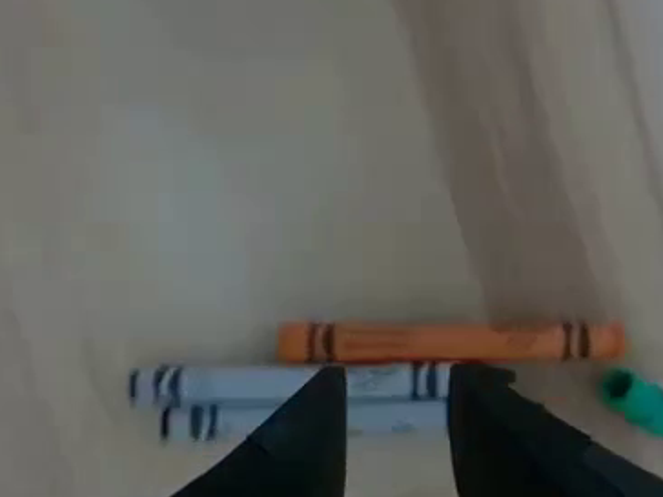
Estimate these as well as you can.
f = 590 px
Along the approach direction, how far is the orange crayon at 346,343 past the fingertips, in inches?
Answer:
Estimated 1.3 in.
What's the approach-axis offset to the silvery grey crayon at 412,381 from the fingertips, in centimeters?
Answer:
Something like 2.9 cm.
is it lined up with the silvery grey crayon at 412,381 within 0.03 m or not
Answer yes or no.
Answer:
Yes.
